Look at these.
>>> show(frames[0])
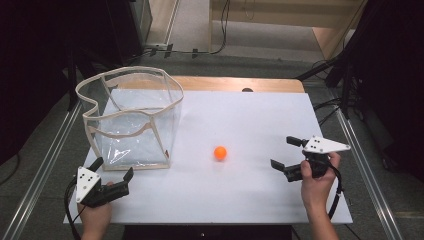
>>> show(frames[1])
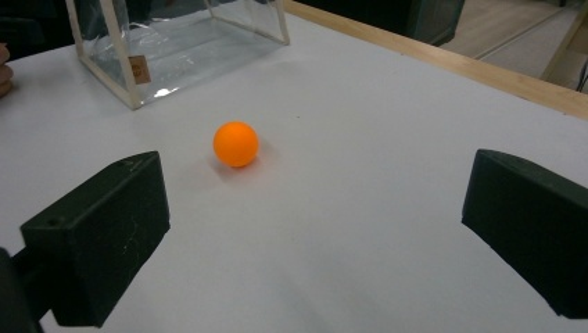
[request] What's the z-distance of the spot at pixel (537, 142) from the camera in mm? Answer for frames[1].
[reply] 281mm
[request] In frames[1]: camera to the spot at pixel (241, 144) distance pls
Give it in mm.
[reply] 257mm
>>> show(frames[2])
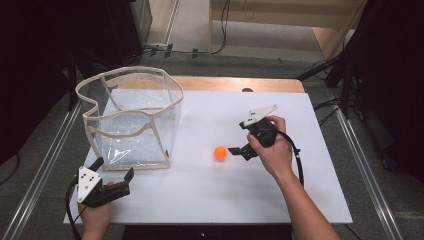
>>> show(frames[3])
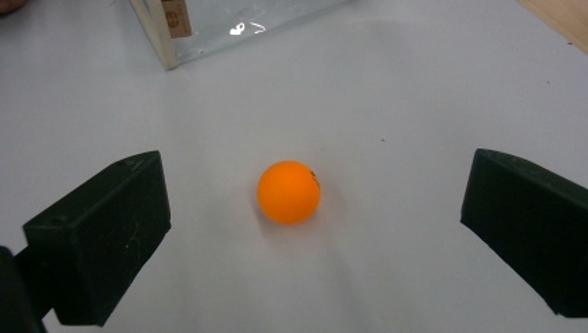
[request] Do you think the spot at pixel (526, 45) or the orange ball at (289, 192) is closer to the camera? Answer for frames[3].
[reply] the orange ball at (289, 192)
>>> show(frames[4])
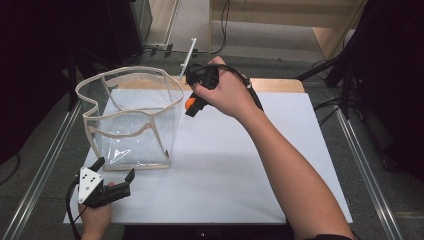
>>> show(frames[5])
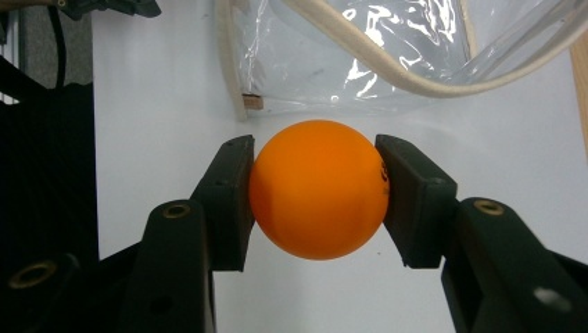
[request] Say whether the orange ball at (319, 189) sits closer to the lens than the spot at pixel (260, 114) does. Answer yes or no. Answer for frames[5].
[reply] yes
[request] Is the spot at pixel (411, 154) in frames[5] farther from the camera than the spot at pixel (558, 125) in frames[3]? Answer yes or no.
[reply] no
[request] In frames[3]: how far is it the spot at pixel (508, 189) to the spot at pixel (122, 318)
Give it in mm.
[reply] 208mm
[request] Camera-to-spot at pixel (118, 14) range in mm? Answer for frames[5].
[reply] 336mm
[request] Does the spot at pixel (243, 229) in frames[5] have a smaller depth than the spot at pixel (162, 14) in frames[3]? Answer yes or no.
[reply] yes
